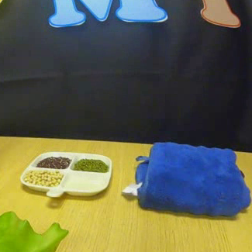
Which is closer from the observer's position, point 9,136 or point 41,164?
point 41,164

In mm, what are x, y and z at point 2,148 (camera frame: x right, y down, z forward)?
(-320, 64, 603)

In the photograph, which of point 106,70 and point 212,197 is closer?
point 212,197

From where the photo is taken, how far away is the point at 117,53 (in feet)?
2.310

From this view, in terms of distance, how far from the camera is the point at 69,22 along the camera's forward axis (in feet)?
2.222

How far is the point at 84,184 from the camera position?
16.53 inches

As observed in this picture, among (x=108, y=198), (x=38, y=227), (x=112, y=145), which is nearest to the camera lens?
(x=38, y=227)

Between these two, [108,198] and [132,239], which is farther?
[108,198]

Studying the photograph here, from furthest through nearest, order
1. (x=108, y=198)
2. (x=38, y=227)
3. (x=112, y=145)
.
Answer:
(x=112, y=145) > (x=108, y=198) > (x=38, y=227)

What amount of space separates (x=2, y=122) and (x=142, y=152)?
0.452m

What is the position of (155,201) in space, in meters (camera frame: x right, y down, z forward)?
(0.051, 0.123, 0.373)

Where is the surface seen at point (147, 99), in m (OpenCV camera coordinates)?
(0.065, -0.086, 0.740)

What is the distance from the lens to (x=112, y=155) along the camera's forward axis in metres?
0.583

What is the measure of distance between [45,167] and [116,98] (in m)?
0.350

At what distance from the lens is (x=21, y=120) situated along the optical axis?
2.422ft

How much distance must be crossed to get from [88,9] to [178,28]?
10.12 inches

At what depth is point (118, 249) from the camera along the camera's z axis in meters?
0.283

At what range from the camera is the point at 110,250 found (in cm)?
27.8

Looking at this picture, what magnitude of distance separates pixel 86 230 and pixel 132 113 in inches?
19.05

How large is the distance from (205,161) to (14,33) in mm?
631

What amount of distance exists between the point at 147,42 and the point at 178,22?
12.9cm

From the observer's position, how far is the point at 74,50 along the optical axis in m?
0.698

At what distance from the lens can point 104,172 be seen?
467 millimetres
